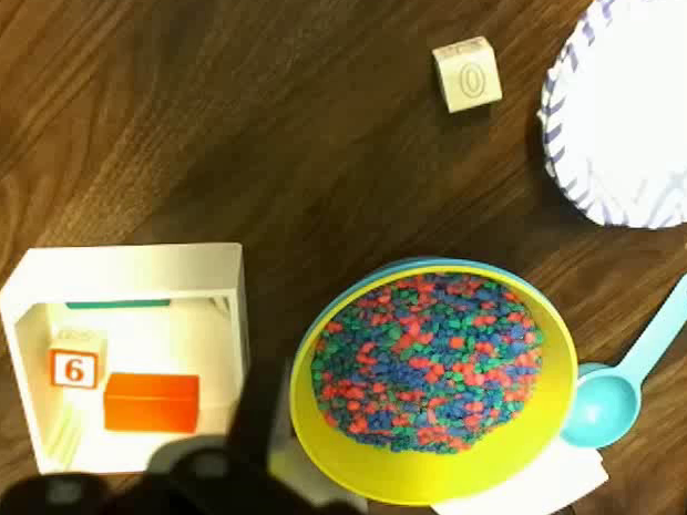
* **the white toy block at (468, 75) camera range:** 450 millimetres
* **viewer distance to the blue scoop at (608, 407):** 576 millimetres
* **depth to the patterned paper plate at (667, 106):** 476 millimetres
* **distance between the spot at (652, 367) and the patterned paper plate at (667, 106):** 198 millimetres
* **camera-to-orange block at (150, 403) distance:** 531 millimetres
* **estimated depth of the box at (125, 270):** 485 millimetres
